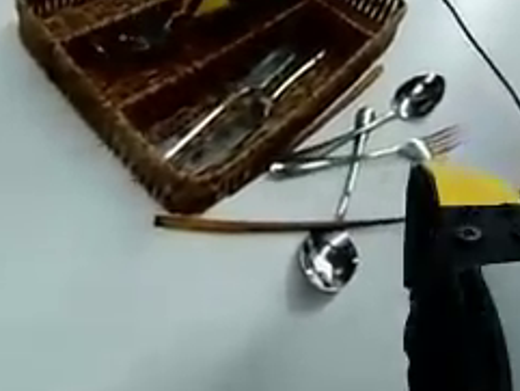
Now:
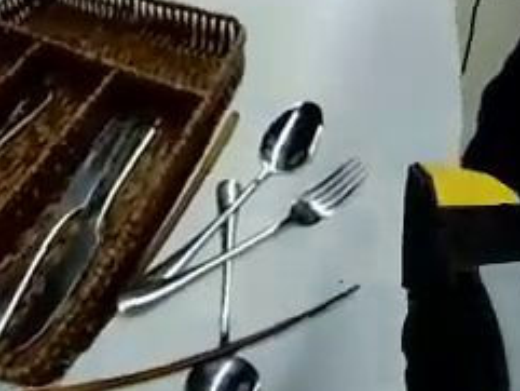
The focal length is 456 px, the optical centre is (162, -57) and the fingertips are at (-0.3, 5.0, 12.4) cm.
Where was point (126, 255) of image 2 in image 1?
[283, 134]
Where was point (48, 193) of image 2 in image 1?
[230, 72]
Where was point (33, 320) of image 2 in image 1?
[200, 157]
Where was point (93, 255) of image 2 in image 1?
[259, 125]
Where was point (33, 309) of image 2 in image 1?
[200, 151]
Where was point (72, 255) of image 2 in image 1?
[241, 121]
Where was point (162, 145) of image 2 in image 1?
[326, 67]
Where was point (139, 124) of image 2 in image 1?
[310, 48]
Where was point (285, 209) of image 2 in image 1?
[403, 142]
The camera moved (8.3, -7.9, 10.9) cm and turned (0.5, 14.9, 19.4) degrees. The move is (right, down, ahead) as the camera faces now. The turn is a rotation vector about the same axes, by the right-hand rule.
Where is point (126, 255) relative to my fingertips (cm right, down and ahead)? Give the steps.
Match in image 1: (283, 134)
Lens distortion: too large to triangulate
Estimated depth ≈ 23.7 cm
Right of the camera ≈ -2.3 cm
Down from the camera ≈ 19.5 cm
Offset = (right, down, depth) - fingertips = (-2.3, 19.5, 23.7) - (-0.3, 5.0, 12.4) = (-2.0, 14.5, 11.3) cm
Between the fingers? no
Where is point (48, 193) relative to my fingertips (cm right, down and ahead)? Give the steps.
Match in image 1: (230, 72)
Lens distortion: too large to triangulate
Estimated depth ≈ 29.5 cm
Right of the camera ≈ -8.4 cm
Down from the camera ≈ 18.5 cm
Offset = (right, down, depth) - fingertips = (-8.4, 18.5, 29.5) - (-0.3, 5.0, 12.4) = (-8.1, 13.5, 17.1) cm
Between the fingers? no
